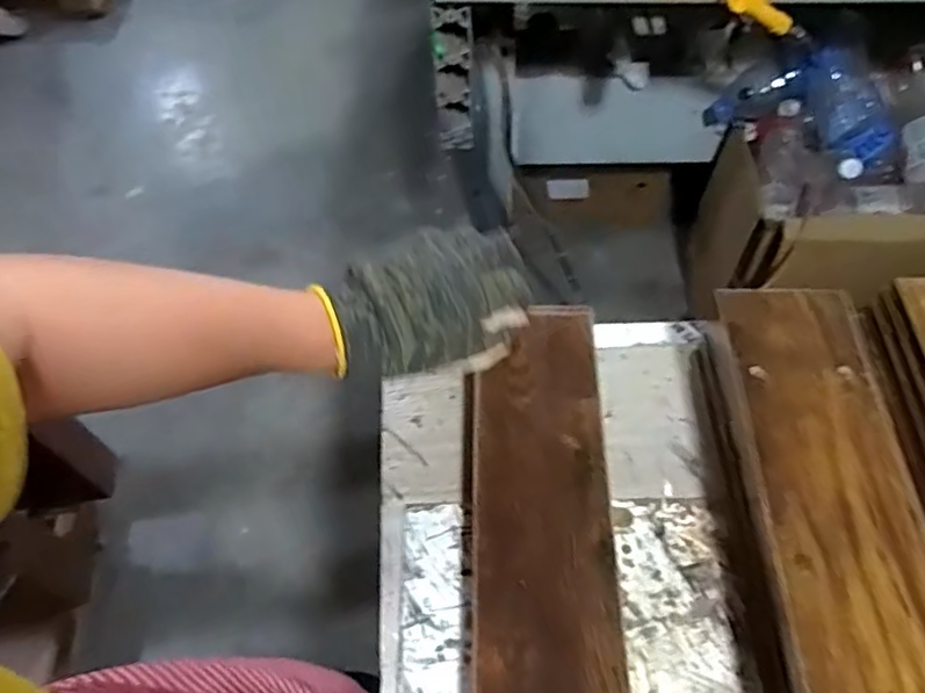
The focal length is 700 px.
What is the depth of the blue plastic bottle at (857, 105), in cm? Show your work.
Edge pixels: (827, 46), (873, 178)
Actual size ≈ 23.0 cm
Size in the image = √((873 - 827)² + (178 - 46)²) = 140 px
Distance from the camera = focal length · actual size / size in the image = 700 · 23.0 / 140 = 115.0 cm
